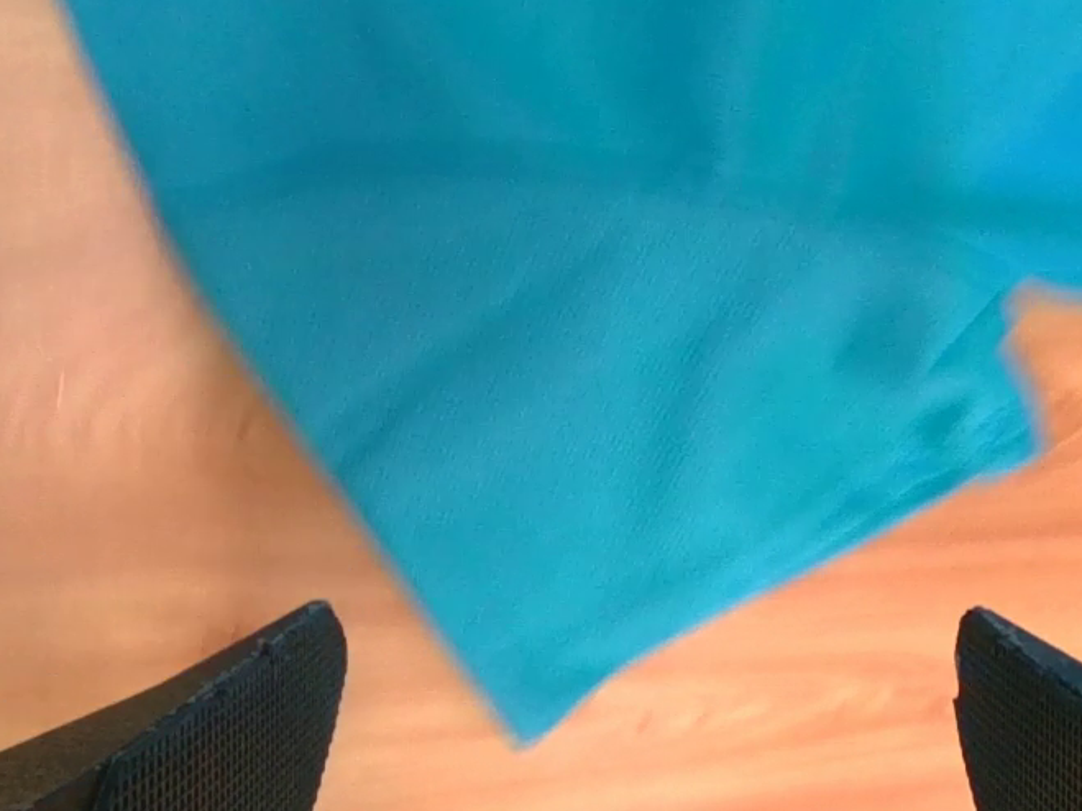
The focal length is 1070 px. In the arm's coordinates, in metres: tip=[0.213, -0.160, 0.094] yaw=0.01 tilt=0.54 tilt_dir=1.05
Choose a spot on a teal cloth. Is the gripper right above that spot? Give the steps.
Teal cloth: pixel (626, 161)
Going straight down, the gripper lands at: (527, 413)
Gap right in the image ~ 0.021 m
Gap up in the image ~ 0.052 m
Image right, in the arm's axes = (cos(yaw), sin(yaw)) = (cos(0.01), sin(0.01)) = (1.000, 0.010)
Image up, in the arm's axes = (-sin(yaw), cos(yaw)) = (-0.010, 1.000)
Move = gap right * image right + gap up * image up = 0.021 * (1.000, 0.010) + 0.052 * (-0.010, 1.000) = (0.020, 0.052) m
Goal = tip + move = (0.213, -0.160) + (0.020, 0.052) = (0.233, -0.108) m
Length of the move = sqrt(0.020**2 + 0.052**2) = 0.056 m
Lined up (within 0.02 m)? 0.056 >= 0.02, so no
